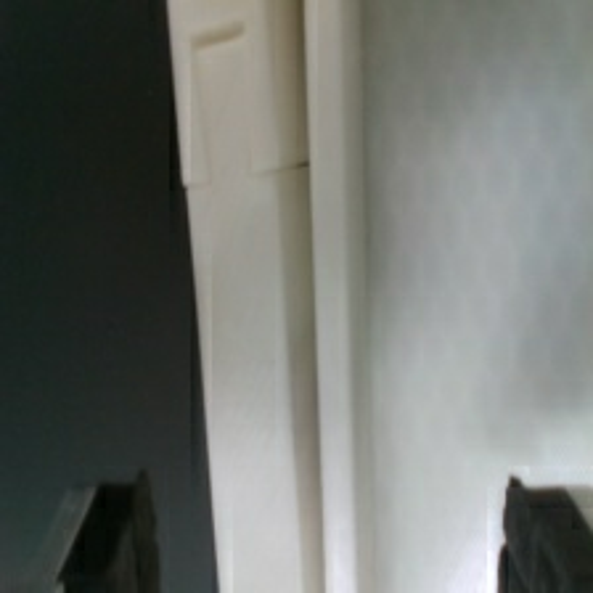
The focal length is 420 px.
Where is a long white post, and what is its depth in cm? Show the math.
Location: (252, 398)
Edge pixels: (197, 298), (310, 293)
Apparent size = sqrt((310 - 197)**2 + (298 - 293)**2) = 113 px
Real size ~ 2.4 cm
Distance = focal length * real size / apparent size = 420 * 2.4 / 113 = 8.9 cm
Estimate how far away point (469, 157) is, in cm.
9.5
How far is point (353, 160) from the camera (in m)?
0.097
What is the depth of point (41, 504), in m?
0.151
